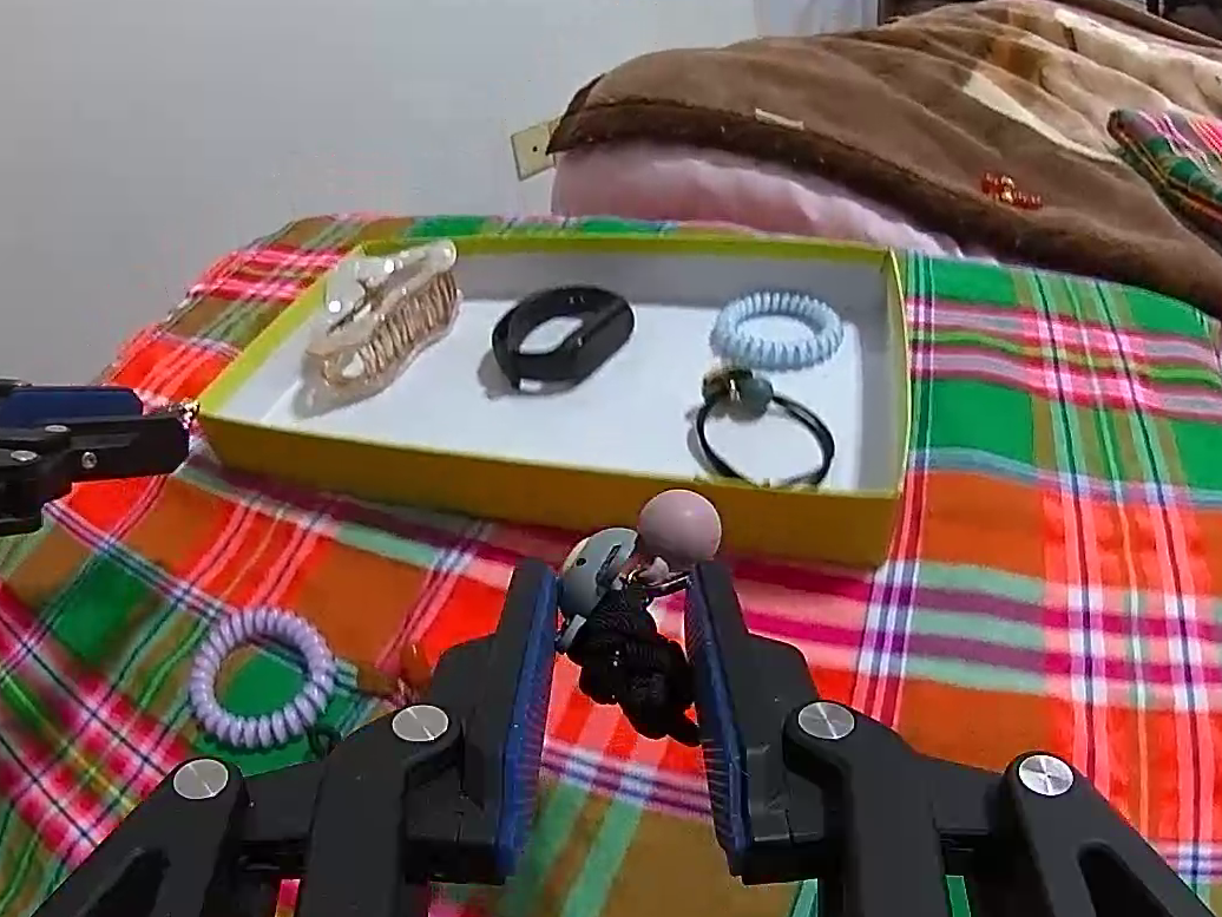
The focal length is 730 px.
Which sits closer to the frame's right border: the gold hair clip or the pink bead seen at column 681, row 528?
the pink bead
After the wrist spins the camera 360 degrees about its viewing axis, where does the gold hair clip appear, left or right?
left
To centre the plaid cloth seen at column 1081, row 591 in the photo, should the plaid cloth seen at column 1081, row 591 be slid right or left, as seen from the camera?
left
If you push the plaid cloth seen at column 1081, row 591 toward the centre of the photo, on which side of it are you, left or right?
right
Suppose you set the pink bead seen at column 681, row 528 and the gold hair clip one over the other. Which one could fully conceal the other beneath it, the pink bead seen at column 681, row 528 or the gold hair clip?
the gold hair clip
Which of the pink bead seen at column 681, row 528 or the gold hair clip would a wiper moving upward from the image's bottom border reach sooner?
the pink bead
